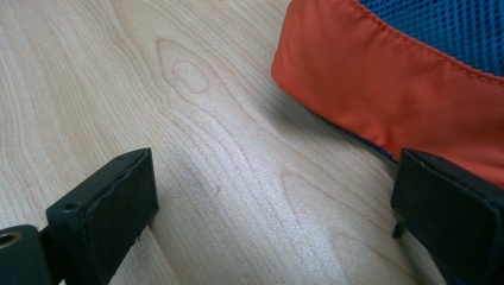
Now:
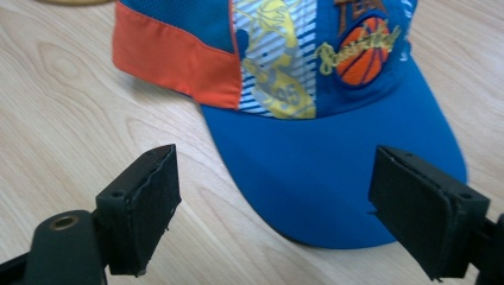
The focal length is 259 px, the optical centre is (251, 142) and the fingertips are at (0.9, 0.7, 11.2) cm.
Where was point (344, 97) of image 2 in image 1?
out of view
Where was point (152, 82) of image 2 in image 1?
[328, 118]
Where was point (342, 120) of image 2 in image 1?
out of view
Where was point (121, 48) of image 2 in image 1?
[301, 56]
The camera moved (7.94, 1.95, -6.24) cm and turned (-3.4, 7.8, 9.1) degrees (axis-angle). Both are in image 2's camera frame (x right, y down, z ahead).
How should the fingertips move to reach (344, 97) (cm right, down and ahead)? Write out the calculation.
In image 1: out of view, so can't triangulate
Depth by eye: about 13.2 cm
Right of the camera = (x - centre x) * depth / focal length = (344 - 251) * 13.2 / 259 = 4.7 cm
Down from the camera = (y - centre y) * depth / focal length = (97 - 142) * 13.2 / 259 = -2.3 cm
Offset = (right, down, depth) - fingertips = (4.7, -2.3, 13.2) - (0.9, 0.7, 11.2) = (3.8, -3.0, 2.0) cm
Between the fingers? no
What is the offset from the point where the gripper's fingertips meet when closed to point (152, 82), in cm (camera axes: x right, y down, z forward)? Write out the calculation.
In image 1: (328, 118)
Lens distortion: small
Corrected for the turn = (328, 118) rotated by (3.4, -7.8, -9.1) degrees = (286, 94)
Disparity in x = 286 - 152 = 134 px
Pixels from centre = 286 - 251 = 35 px
Depth = (focal length * move right - pixels from centre * move ahead) / disparity = (259 * 7.94 - 35 * (-6.24)) / 134 = (2056.46 - (-218.4)) / 134 = 2274.86 / 134 = 17.0 cm
Right of the camera = (x - centre x) * depth / focal length = (152 - 251) * 17.0 / 259 = -6.5 cm
Down from the camera = (y - centre y) * depth / focal length = (82 - 142) * 17.0 / 259 = -3.9 cm
Offset = (right, down, depth) - fingertips = (-6.5, -3.9, 17.0) - (0.9, 0.7, 11.2) = (-7.4, -4.6, 5.8) cm
Between the fingers? no
